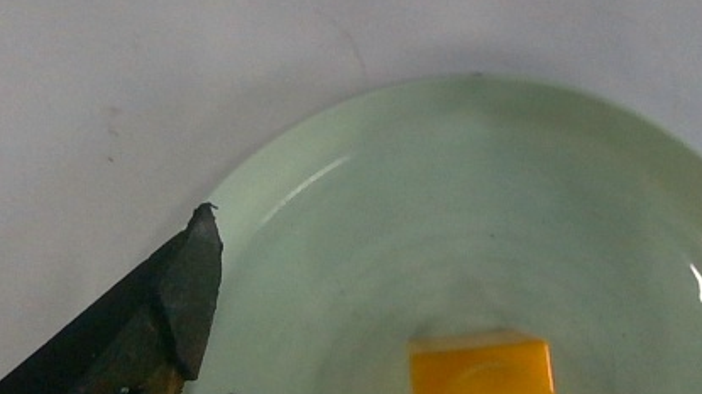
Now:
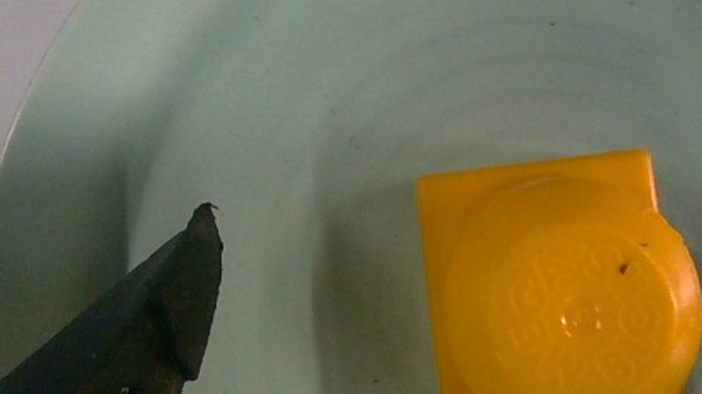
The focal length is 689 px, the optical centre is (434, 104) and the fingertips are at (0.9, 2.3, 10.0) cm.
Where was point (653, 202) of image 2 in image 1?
[548, 374]
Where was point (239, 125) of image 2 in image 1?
[276, 301]
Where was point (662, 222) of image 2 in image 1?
[550, 391]
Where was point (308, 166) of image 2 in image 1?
[323, 331]
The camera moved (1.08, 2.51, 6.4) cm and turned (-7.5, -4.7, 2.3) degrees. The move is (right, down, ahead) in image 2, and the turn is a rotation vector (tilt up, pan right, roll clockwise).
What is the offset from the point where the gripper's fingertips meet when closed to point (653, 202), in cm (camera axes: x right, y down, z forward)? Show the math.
In image 1: (548, 374)
Lens distortion: small
With the camera's turn undone = (548, 374) rotated by (7.5, 4.7, -2.3) degrees = (610, 272)
Disparity in y = 272 - 202 = 70 px
Pixels from centre = 272 - 104 = 168 px
Depth = (focal length × move down - pixels from centre × move ahead) / disparity = (689 × 2.51 - 168 × 6.4) / 70 = (1729.39 - 1075.2) / 70 = 654.19 / 70 = 9.3 cm
Right of the camera = (x - centre x) × depth / focal length = (653 - 434) × 9.3 / 689 = 3.0 cm
Down from the camera = (y - centre y) × depth / focal length = (202 - 104) × 9.3 / 689 = 1.3 cm
From the fingertips = (right, down, depth) - fingertips = (3.0, 1.3, 9.3) - (0.9, 2.3, 10.0) = (2.1, -1.0, -0.7) cm
Is that point where the fingertips would close? maybe
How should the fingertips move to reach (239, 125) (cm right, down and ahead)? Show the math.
In image 1: (276, 301)
Lens distortion: small
With the camera's turn undone = (276, 301) rotated by (7.5, 4.7, -2.3) degrees = (344, 209)
Disparity in x = 344 - 239 = 105 px
Pixels from centre = 344 - 434 = -90 px
Depth = (focal length × move right - pixels from centre × move ahead) / disparity = (689 × 1.08 - (-90) × 6.4) / 105 = (744.12 - (-576)) / 105 = 1320.12 / 105 = 12.6 cm
Right of the camera = (x - centre x) × depth / focal length = (239 - 434) × 12.6 / 689 = -3.6 cm
Down from the camera = (y - centre y) × depth / focal length = (125 - 104) × 12.6 / 689 = 0.4 cm
From the fingertips = (right, down, depth) - fingertips = (-3.6, 0.4, 12.6) - (0.9, 2.3, 10.0) = (-4.5, -1.9, 2.6) cm
Is that point where the fingertips would close? no
